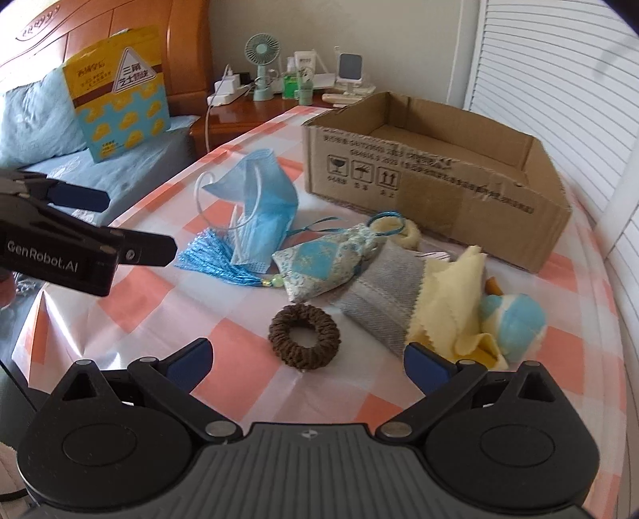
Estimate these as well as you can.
Find which of the mask located at (260, 208) and the scrunchie located at (304, 333) lies farther from the camera.
The mask

From where this photo was taken, how far away is the empty box located at (439, 168) (mm)?
210 millimetres

How far is the point at (192, 264) from where the picture was taken (mm)?
236 millimetres

What's the range from the camera to the point at (262, 326) (mm)?
197 millimetres

In this picture, how far from the camera is the point at (423, 215) (mm)?
248 millimetres

